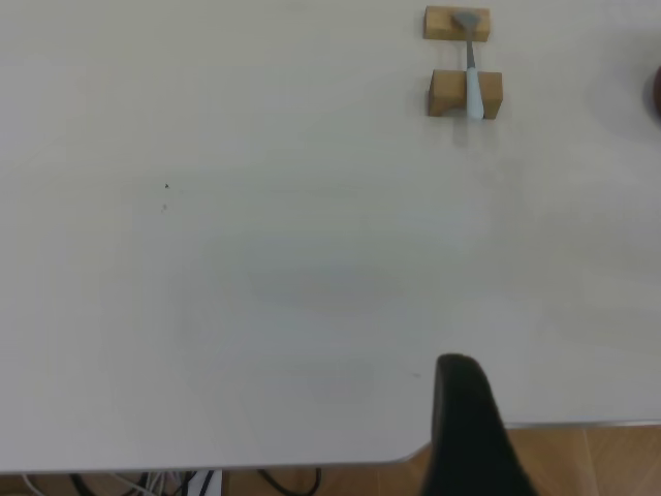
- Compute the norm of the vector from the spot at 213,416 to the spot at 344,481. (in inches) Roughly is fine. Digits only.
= 33
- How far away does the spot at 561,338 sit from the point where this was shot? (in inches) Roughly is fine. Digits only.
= 20
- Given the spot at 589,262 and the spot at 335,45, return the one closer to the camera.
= spot at 589,262
